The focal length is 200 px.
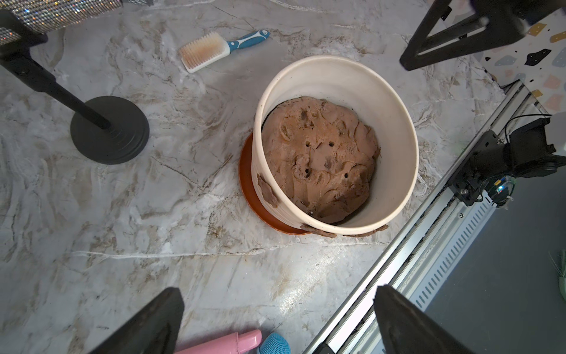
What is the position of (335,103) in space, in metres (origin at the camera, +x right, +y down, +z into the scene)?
(0.087, -0.117, 0.307)

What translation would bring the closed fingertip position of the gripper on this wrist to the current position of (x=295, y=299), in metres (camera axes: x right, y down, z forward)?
(0.029, 0.140, 0.255)

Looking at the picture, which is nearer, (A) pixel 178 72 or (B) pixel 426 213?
(A) pixel 178 72

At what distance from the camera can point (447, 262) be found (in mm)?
417

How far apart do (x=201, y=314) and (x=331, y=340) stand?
0.23 m

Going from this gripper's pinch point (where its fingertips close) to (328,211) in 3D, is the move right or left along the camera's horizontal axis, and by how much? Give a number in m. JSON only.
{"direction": "right", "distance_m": 0.068}

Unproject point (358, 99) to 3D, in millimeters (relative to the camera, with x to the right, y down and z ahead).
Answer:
(113, -114, 285)

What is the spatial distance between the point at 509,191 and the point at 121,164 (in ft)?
2.76

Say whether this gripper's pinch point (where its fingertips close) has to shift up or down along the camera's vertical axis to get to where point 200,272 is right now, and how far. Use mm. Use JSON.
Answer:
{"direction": "down", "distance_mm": 87}

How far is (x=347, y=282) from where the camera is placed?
37.2 centimetres

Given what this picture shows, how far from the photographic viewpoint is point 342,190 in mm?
284

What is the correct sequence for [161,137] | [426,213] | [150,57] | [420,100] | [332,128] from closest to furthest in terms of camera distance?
[332,128]
[161,137]
[150,57]
[426,213]
[420,100]

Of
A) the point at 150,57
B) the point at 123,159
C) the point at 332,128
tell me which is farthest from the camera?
the point at 150,57

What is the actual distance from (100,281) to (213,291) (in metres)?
0.17

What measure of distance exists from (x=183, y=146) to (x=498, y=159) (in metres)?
0.64

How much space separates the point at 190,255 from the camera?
33.3 cm

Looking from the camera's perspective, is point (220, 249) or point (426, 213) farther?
point (426, 213)

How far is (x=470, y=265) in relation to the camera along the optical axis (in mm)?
425

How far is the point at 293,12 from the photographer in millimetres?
463

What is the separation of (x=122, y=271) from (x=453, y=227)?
64.1 cm

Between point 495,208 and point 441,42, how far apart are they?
489mm

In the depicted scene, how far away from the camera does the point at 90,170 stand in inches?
13.00

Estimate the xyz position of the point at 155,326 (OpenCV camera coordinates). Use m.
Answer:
(-0.045, 0.048, 0.072)

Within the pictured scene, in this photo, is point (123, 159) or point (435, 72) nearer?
point (123, 159)

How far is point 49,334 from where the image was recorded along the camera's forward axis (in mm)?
282

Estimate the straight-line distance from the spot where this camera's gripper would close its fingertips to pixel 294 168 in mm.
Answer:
189

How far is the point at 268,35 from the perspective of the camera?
43.2 cm
